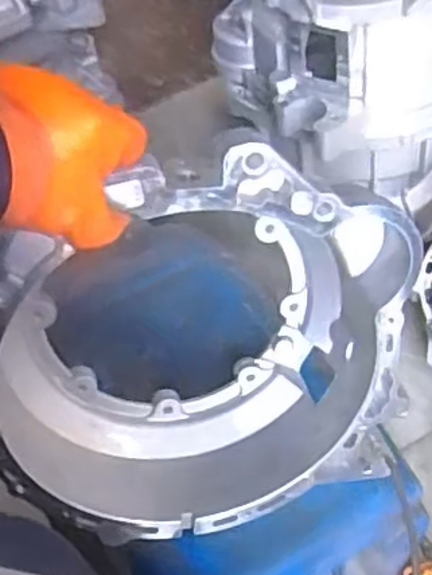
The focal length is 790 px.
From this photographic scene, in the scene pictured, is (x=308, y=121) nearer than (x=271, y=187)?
No

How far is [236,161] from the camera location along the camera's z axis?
0.52m

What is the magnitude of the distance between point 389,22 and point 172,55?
734mm

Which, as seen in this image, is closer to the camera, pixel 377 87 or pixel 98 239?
pixel 98 239

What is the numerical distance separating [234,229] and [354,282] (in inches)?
22.68

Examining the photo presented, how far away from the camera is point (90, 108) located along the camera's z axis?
47.8cm

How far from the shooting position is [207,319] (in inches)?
33.85

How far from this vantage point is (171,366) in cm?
82.9

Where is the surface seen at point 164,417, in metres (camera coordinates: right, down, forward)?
(-0.048, 0.123, 0.746)

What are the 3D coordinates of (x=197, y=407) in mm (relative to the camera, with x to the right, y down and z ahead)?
(-18, 116, 755)

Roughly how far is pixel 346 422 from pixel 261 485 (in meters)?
0.09

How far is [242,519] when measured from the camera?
684mm

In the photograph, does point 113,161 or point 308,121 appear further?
point 308,121

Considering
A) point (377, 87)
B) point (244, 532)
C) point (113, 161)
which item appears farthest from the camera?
point (377, 87)

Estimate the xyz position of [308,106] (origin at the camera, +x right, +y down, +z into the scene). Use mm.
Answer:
(113, -213, 978)

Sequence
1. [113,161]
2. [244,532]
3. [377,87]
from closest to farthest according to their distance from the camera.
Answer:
[113,161], [244,532], [377,87]

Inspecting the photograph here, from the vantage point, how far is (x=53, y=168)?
0.45m

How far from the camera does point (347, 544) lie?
2.270 feet

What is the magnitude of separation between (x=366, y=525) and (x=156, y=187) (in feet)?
1.22

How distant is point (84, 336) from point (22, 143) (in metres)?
0.43

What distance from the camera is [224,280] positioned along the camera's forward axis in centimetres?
89.3

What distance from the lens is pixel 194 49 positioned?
5.184ft

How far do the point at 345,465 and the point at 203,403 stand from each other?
0.15 meters
